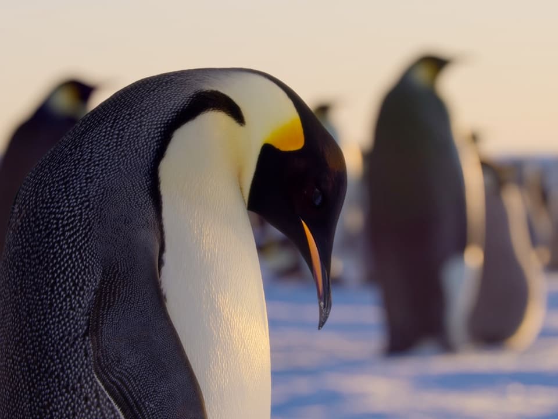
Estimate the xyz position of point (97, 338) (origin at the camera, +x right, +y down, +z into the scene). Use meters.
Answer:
(-0.30, 0.22, 3.32)

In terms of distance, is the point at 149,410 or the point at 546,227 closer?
the point at 149,410

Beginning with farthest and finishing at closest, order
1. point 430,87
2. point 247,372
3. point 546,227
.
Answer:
point 546,227 > point 430,87 > point 247,372

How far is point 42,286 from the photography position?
11.4 ft

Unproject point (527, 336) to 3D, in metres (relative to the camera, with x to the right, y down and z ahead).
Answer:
(1.55, 0.79, 12.51)

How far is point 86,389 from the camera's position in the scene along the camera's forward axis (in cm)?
337

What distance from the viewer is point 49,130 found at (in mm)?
11303

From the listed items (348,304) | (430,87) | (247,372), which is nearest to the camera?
(247,372)

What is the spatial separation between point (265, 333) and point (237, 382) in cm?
20

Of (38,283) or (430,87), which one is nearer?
(38,283)

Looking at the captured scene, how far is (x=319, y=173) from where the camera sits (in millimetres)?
3949

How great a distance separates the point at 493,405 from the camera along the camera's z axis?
8.40m

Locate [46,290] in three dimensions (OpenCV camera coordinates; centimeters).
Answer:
(-40, 14, 346)

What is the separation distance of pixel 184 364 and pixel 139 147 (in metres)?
0.43

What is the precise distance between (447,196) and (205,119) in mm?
7347

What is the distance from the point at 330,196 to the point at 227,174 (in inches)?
10.1

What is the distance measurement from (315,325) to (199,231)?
34.9 ft

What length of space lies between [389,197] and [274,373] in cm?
153

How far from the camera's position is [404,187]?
35.9 ft

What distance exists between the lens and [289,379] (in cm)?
960

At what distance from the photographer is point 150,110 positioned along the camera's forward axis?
368 cm

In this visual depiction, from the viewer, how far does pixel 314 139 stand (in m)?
3.94

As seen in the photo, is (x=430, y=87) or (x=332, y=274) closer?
(x=430, y=87)
